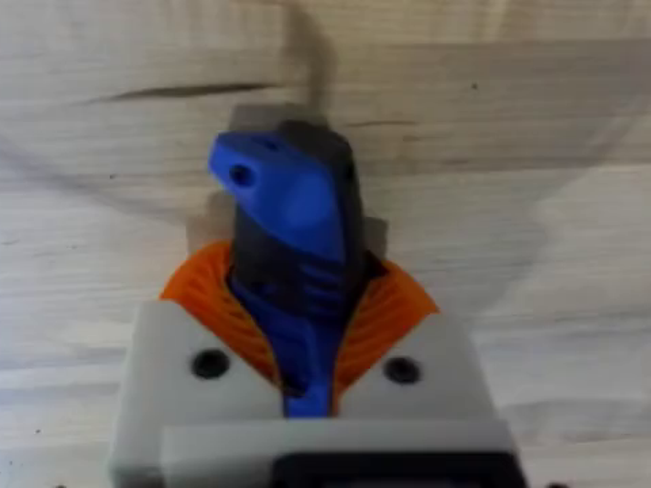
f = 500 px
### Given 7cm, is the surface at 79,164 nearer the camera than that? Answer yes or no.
no

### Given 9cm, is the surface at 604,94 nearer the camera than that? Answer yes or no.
no

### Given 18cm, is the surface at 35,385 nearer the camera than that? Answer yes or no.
no

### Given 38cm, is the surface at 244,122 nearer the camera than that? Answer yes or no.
yes

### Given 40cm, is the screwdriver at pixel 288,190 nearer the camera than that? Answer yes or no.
yes

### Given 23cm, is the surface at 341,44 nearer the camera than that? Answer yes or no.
yes

